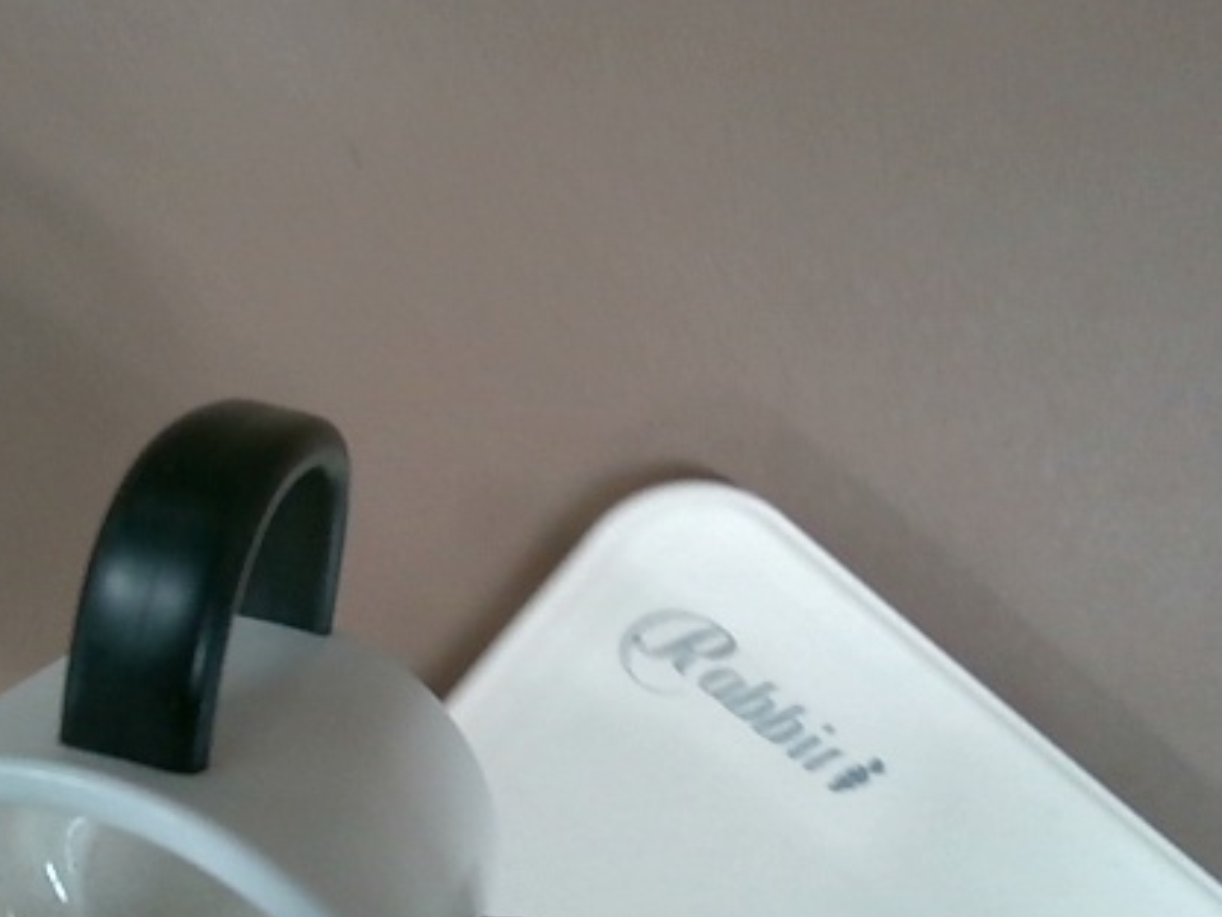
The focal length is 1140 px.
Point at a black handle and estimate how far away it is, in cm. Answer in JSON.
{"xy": [224, 521], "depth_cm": 12.0}
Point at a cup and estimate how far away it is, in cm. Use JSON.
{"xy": [24, 903], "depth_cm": 18.6}
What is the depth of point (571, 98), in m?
0.28
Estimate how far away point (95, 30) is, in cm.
27.0
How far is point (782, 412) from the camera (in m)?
0.30
